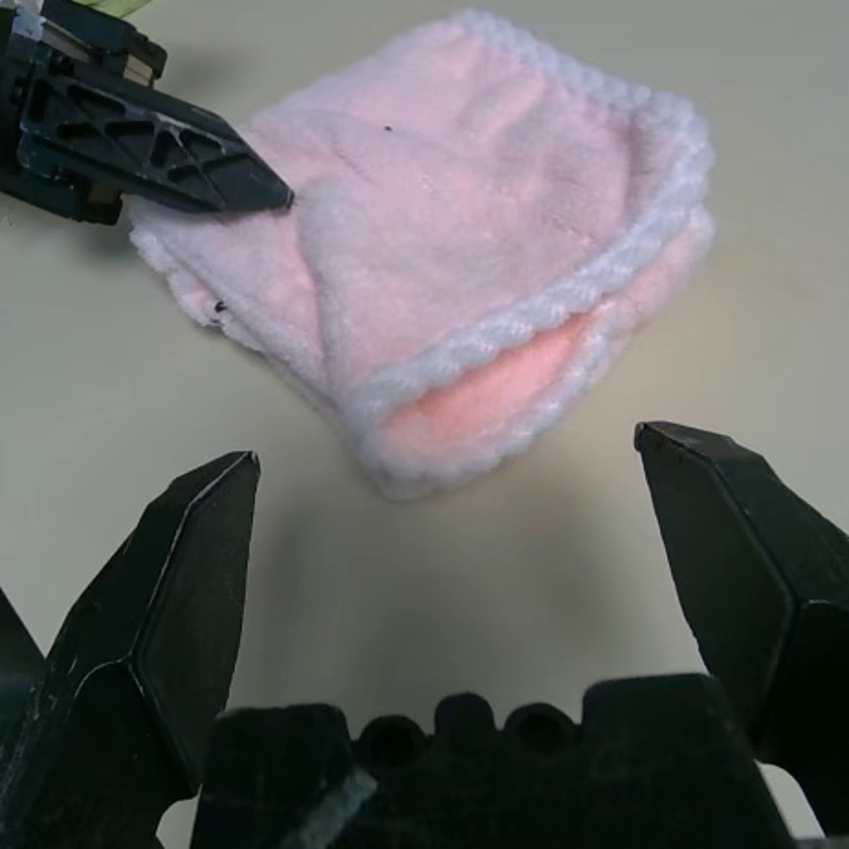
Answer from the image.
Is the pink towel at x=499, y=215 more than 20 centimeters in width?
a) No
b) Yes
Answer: a
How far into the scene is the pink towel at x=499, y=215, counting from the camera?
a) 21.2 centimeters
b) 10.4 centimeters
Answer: a
